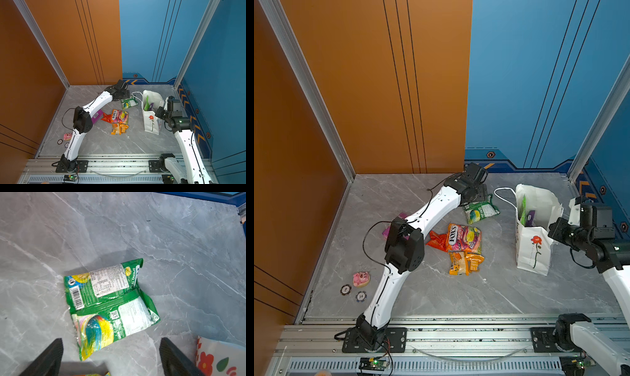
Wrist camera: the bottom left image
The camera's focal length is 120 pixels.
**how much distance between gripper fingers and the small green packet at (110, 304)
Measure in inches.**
4.4 inches

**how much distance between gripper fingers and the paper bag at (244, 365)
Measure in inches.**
8.2 inches

